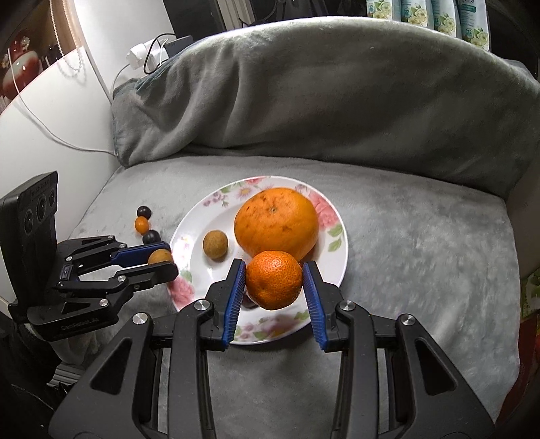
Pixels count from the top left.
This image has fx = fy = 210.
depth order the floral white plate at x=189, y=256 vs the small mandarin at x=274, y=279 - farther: floral white plate
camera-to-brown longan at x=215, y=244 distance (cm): 20.2
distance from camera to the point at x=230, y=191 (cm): 24.3
